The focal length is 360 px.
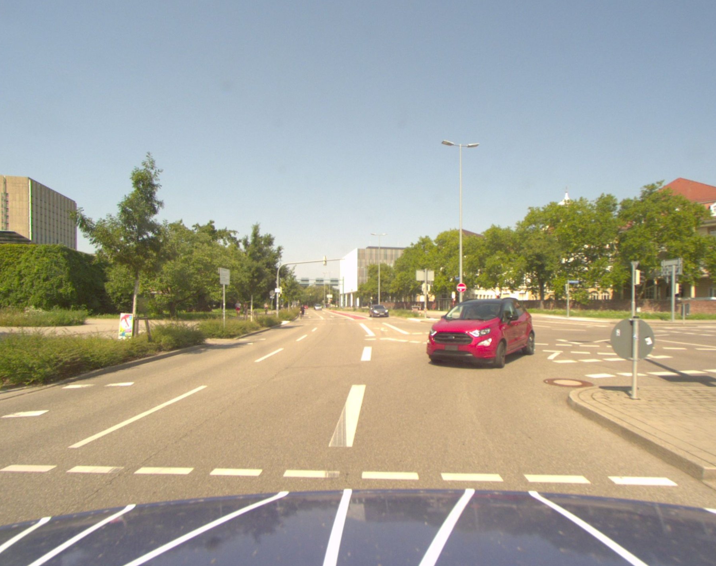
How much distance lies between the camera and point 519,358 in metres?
10.5

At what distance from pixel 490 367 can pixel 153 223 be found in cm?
1116

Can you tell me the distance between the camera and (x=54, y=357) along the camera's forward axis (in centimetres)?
739

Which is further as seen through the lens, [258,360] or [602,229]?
[602,229]

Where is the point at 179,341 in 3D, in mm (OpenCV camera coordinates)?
(-6186, 2034, 12133)

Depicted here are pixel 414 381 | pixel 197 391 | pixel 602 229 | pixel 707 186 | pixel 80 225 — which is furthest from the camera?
pixel 707 186

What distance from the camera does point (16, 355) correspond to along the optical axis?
733cm

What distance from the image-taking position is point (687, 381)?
24.4ft

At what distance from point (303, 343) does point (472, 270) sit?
2433 inches

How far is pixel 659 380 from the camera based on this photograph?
7567mm

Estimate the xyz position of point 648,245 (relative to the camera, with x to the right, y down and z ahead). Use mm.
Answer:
(38933, -4850, 50303)

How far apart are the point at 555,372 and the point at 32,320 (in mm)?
25172

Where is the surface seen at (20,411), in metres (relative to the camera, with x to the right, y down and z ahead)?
(-5.67, 2.16, 5.74)

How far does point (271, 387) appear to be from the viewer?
7186mm

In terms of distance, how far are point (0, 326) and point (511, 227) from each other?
7005 cm

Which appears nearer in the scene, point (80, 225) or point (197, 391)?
point (197, 391)

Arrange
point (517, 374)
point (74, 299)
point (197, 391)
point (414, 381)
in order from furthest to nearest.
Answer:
point (74, 299)
point (517, 374)
point (414, 381)
point (197, 391)

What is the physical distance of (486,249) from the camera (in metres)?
70.9

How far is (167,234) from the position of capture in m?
10.9

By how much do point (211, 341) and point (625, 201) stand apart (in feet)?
212

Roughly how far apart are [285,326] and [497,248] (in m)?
56.6

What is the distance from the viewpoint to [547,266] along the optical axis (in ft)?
153

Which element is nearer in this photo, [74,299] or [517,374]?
[517,374]
